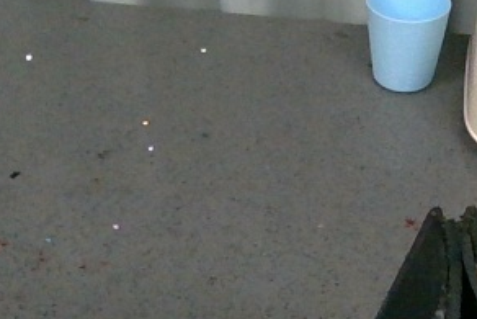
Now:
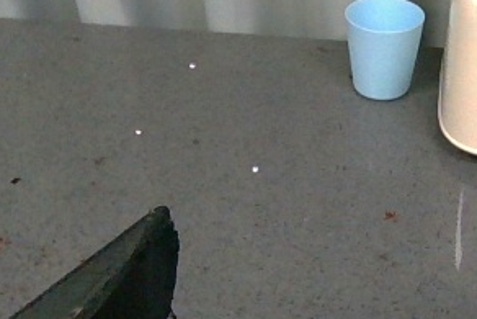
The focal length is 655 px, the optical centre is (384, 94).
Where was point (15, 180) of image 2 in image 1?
[14, 174]
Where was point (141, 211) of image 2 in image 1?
[146, 212]
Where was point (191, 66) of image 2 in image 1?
[202, 50]
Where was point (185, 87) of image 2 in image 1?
[195, 74]
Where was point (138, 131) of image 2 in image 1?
[144, 122]
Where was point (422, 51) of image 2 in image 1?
[447, 40]
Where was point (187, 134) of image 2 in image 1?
[196, 127]
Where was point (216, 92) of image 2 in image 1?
[228, 80]
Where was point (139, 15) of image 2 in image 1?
out of view
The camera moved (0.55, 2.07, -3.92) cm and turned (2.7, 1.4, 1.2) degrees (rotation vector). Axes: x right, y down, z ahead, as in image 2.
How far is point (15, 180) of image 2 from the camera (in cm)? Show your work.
In image 1: (14, 174)
Lens distortion: too large to triangulate
Depth ≈ 53.2 cm
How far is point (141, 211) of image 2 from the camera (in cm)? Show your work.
In image 1: (146, 212)
Lens distortion: small
Corrected for the turn = (146, 212) rotated by (-2.7, -1.4, -1.2) degrees = (128, 251)
Disparity in y = 251 − 211 = 40 px
Pixels from centre = 251 − 94 = 157 px
Depth = (focal length × move down − pixels from centre × move ahead) / disparity = (655 × 2.07 − 157 × (-3.92)) / 40 = (1355.85 − (-615.44)) / 40 = 1971.29 / 40 = 49.3 cm
